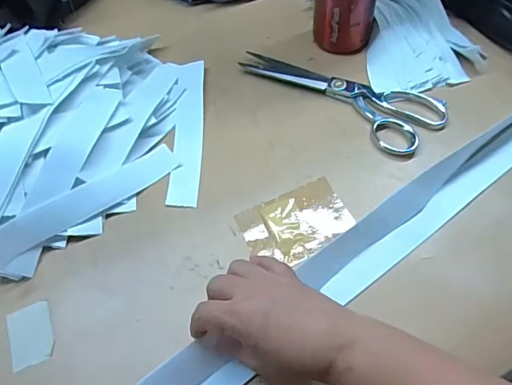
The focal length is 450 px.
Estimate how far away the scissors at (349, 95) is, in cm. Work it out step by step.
Opposite edges: (238, 65), (447, 116)
True size parallel to the image plane ≈ 24.8 cm
Size in the image = sqrt((447 - 238)^2 + (116 - 65)^2) = 215 px
Distance = focal length * true size / size in the image = 450 * 24.8 / 215 = 51.9 cm
